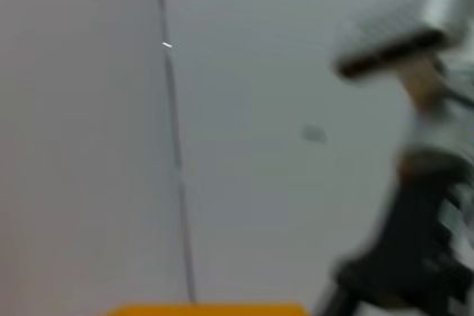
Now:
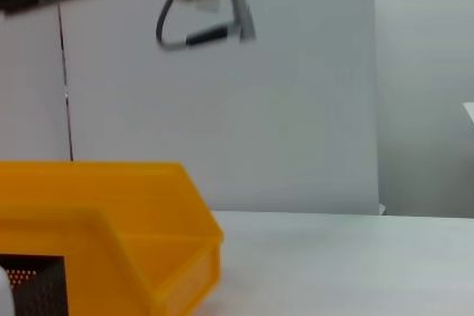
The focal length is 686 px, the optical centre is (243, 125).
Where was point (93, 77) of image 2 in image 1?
[207, 204]
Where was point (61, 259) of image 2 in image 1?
out of view
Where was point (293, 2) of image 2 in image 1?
[393, 126]
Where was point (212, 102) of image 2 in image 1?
[320, 223]
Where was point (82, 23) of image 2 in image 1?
[196, 154]
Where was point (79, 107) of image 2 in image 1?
[195, 233]
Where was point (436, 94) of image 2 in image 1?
out of view
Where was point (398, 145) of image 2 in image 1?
out of view
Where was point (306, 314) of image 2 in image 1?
out of view
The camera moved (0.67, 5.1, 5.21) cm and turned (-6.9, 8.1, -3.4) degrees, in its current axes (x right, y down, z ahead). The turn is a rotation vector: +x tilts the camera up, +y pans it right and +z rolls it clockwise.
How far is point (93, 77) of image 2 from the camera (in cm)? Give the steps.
In image 1: (207, 204)
Lens distortion: small
Corrected for the turn = (207, 204) rotated by (6.9, -8.1, 3.4) degrees = (107, 116)
Disparity in y = 116 - 77 = 39 px
Pixels from centre = 116 - 125 = -9 px
Depth = (focal length * move down - pixels from centre * move ahead) / disparity = (686 * 5.1 - (-9) * 5.21) / 39 = (3498.6 - (-46.89)) / 39 = 3545.49 / 39 = 90.9 cm
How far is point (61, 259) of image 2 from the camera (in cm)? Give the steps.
In image 1: out of view, so can't triangulate
Depth by eye ≈ 36.4 cm
